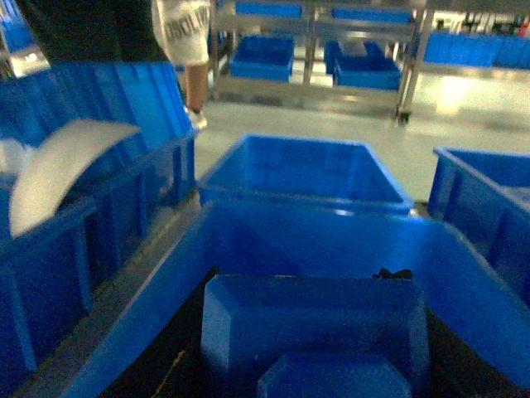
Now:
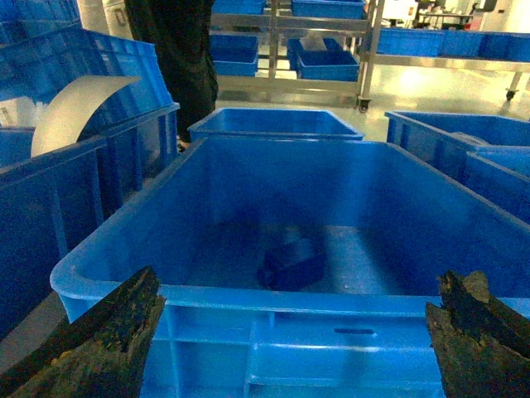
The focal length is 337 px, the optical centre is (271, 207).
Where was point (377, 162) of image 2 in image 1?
[428, 247]
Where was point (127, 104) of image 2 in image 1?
[132, 143]
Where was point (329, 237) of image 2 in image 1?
hidden
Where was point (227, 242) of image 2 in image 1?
hidden
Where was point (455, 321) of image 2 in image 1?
on the gripper
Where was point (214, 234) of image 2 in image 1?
hidden
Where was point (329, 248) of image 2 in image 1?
hidden
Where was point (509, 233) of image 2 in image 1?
out of view
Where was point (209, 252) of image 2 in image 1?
hidden
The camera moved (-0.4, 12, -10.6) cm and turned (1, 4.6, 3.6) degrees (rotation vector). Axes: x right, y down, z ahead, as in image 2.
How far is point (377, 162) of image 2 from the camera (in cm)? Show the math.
Match in image 1: (428, 247)
Lens distortion: small
Without the rotation = (428, 247) rotated by (-1, -4.6, -3.6) degrees = (399, 243)
Disparity in y = 243 − 162 = 81 px
Pixels from centre = 243 − 207 = 36 px
Depth = (focal length × move down − pixels from centre × move ahead) / disparity = (337 × 12 − 36 × (-10.6)) / 81 = (4044 − (-381.6)) / 81 = 4425.6 / 81 = 54.6 cm
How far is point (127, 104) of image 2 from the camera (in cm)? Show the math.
Match in image 1: (132, 143)
Lens distortion: small
Without the rotation = (132, 143) rotated by (-1, -4.6, -3.6) degrees = (96, 157)
Disparity in y = 157 − 104 = 53 px
Pixels from centre = 157 − 207 = -50 px
Depth = (focal length × move down − pixels from centre × move ahead) / disparity = (337 × 12 − (-50) × (-10.6)) / 53 = (4044 − 530) / 53 = 3514 / 53 = 66.3 cm
